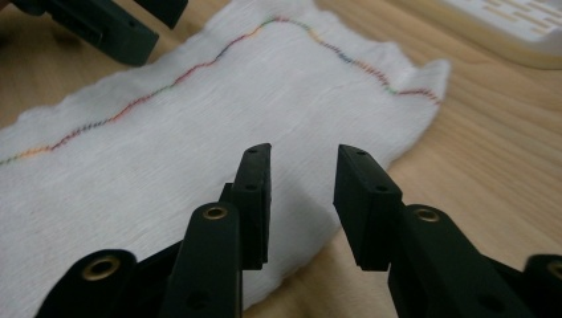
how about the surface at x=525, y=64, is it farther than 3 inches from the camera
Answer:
Yep
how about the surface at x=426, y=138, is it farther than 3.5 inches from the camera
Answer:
Yep
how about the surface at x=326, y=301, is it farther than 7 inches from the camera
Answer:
Nope
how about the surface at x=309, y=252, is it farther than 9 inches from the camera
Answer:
Nope
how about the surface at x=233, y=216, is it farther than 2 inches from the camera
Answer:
Yep
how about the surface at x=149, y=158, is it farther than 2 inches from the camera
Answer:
Yep
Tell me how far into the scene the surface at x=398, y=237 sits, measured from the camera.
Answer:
2.7 inches
